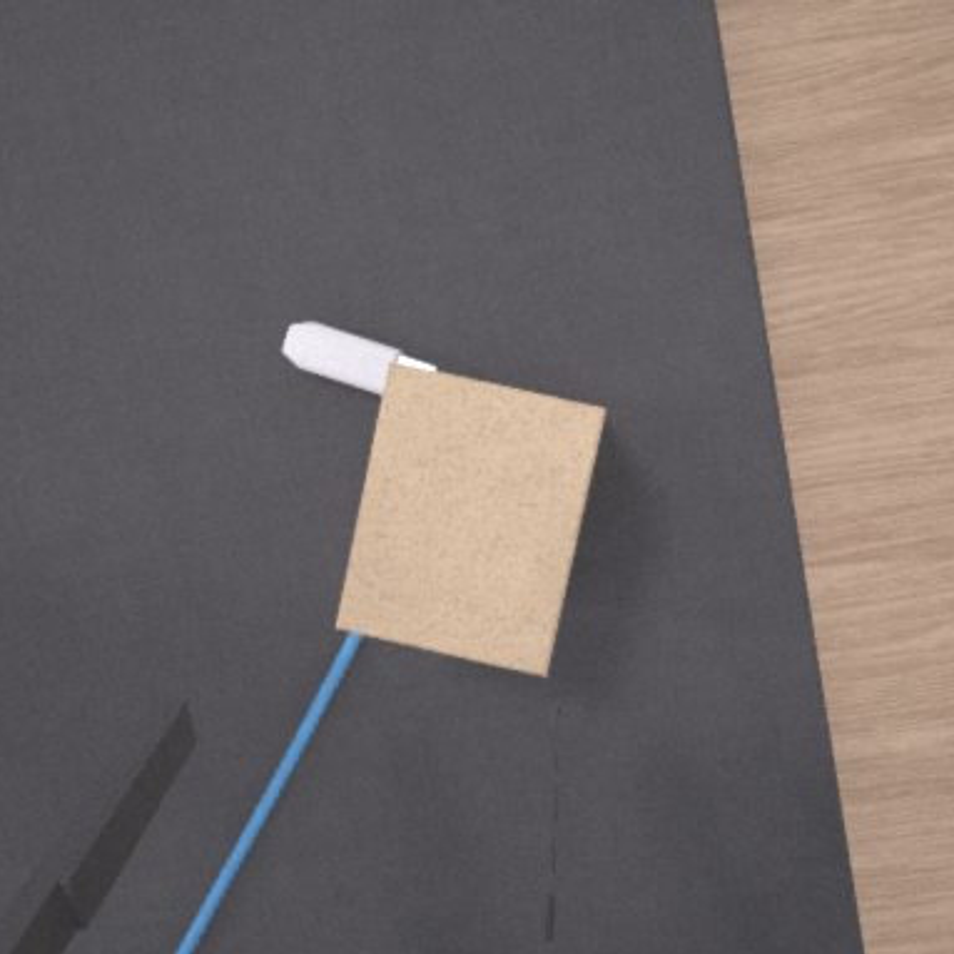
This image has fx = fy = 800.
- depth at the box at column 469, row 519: 174 millimetres
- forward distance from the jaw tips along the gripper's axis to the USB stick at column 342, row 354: 120 millimetres
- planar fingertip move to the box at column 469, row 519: Right: 15 millimetres; up: 22 millimetres
